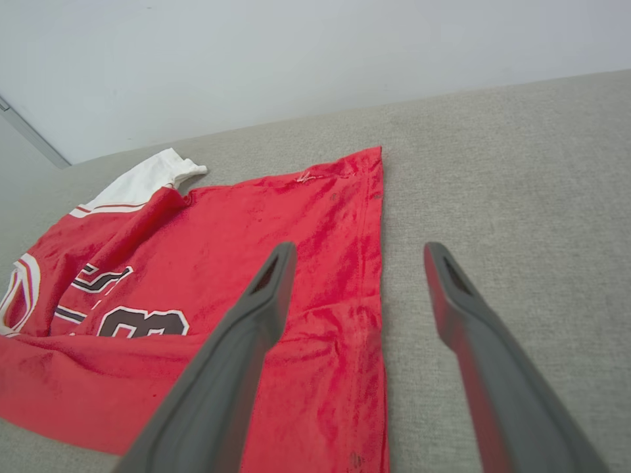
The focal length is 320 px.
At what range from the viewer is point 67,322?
287 mm

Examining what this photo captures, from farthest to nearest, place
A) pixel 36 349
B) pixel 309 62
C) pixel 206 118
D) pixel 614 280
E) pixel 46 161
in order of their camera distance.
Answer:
pixel 46 161 > pixel 206 118 > pixel 309 62 > pixel 36 349 > pixel 614 280

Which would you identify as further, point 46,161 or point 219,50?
point 46,161

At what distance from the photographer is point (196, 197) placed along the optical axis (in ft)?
1.151

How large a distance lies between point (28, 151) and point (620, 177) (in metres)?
1.219

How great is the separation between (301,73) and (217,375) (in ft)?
2.006

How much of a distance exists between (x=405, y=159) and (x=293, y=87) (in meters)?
0.403

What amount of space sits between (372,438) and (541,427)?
0.396 ft

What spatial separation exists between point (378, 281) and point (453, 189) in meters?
0.103

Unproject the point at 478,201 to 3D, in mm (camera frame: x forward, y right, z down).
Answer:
(225, 122, -27)

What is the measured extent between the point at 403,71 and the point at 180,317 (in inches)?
20.14

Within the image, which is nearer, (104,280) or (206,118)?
(104,280)

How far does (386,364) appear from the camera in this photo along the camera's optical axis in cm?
17.5

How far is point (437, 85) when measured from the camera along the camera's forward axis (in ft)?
1.737

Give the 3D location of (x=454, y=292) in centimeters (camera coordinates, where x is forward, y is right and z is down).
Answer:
(8.0, 3.6, 1.4)

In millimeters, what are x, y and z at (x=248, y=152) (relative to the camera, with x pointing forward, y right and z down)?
(404, -81, -104)

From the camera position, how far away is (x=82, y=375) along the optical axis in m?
0.235

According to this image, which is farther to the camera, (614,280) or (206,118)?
(206,118)

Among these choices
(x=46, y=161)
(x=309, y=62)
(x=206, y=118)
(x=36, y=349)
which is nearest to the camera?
(x=36, y=349)

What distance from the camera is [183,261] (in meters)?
0.287

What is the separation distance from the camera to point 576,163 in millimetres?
220

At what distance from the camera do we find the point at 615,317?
0.147m

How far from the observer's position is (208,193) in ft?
1.146
